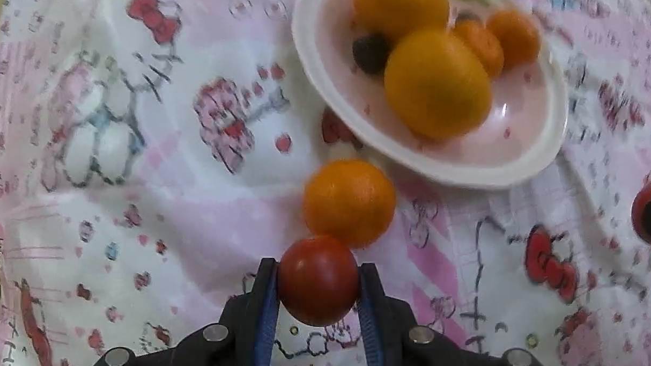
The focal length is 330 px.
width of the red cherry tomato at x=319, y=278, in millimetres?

Approximately 27 millimetres

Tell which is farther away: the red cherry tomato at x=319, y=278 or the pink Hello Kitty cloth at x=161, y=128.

The pink Hello Kitty cloth

